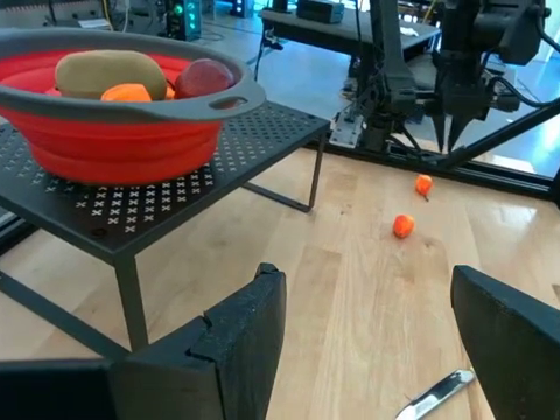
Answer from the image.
fingers to the red bowl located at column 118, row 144 how far
Tell me briefly. -> Distance is 21.1cm.
How much does the wrist need to advance for the fingertips to be even with the brown oval fruit located at column 207, row 77? Tell me briefly. -> 20.1cm.
How far is the brown oval fruit located at column 207, row 77 laterally from where the fingertips are? Tell me briefly. -> Best guess: 10.5cm left.
Wrist camera view: which way, up or down, to aim the gripper at the brown oval fruit located at column 207, row 77? Tell me briefly. -> Move up in the image.
